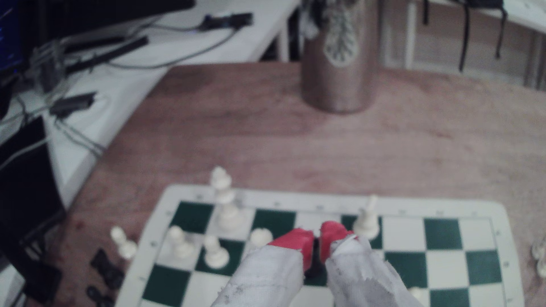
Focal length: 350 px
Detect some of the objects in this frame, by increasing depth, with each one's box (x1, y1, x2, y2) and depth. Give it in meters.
- white chess piece: [250, 228, 273, 247]; 0.249 m
- green and white chessboard: [116, 185, 524, 307]; 0.258 m
- white chess piece: [204, 235, 229, 269]; 0.263 m
- white chess piece: [210, 166, 232, 190]; 0.265 m
- white chess piece: [168, 225, 195, 259]; 0.269 m
- white chess piece: [110, 226, 137, 260]; 0.271 m
- white chess piece: [353, 195, 380, 240]; 0.273 m
- black computer monitor: [0, 117, 66, 304]; 0.299 m
- stainless steel tumbler: [301, 0, 379, 113]; 0.390 m
- black power adapter: [49, 92, 97, 119]; 0.481 m
- black power adapter: [198, 13, 253, 31]; 0.731 m

